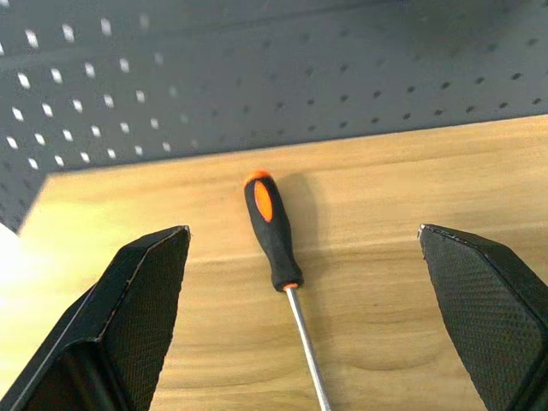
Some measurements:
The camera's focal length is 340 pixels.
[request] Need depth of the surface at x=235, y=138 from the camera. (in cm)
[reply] 28.5 centimetres
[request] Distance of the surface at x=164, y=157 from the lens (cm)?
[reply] 29.8 centimetres
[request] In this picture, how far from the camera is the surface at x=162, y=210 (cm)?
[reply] 25.4 centimetres
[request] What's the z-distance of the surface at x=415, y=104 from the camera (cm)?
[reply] 25.9 centimetres
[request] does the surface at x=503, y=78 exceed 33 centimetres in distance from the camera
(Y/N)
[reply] N
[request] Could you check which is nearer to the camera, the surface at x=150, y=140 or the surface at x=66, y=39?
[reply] the surface at x=66, y=39
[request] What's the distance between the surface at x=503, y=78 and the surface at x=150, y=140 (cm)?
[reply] 28.0 centimetres
